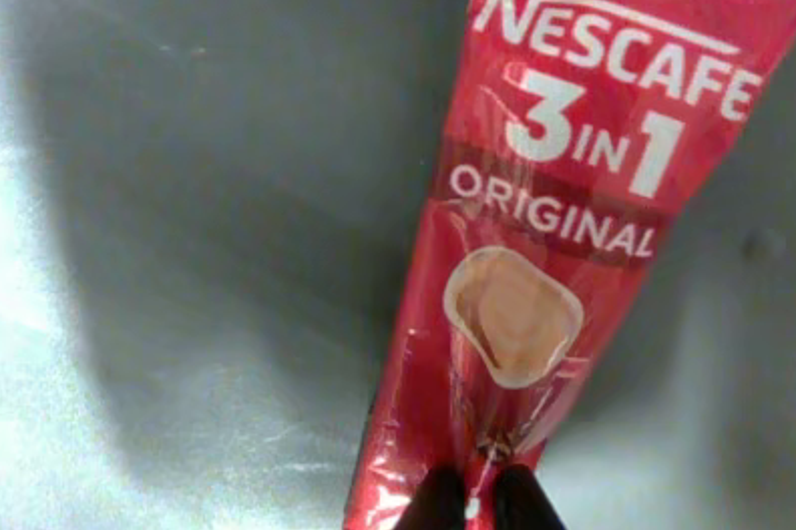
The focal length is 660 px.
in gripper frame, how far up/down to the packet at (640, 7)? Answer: 6.7 cm up
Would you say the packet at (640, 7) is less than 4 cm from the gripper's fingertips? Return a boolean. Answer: false
